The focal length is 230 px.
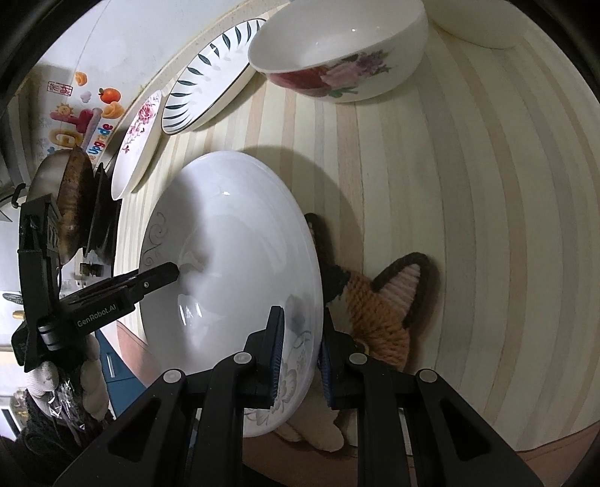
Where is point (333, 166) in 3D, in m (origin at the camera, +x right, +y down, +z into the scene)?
(0.020, -0.053, 0.128)

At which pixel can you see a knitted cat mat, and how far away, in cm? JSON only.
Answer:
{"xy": [379, 311], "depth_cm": 10.9}

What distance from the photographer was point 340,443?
110mm

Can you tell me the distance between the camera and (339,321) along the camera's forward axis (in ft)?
0.40

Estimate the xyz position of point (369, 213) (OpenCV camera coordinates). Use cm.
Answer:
(3.7, -2.3, 11.6)

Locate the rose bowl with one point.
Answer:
(337, 56)

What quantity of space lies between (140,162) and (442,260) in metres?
0.34

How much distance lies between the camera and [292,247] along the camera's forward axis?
0.383 feet

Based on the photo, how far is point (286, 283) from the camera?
0.13 m

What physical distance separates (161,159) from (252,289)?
0.24 metres

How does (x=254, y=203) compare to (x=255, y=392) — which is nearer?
(x=255, y=392)

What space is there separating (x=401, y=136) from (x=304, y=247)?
8.4 centimetres

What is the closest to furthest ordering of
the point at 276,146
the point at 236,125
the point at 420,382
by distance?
the point at 420,382 < the point at 276,146 < the point at 236,125

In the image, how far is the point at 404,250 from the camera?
0.11 metres

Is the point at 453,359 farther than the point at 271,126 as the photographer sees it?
No

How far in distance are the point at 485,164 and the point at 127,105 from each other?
633 millimetres

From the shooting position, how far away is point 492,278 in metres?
0.08

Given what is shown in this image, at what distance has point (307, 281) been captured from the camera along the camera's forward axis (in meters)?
0.10

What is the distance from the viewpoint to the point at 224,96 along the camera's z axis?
156 millimetres
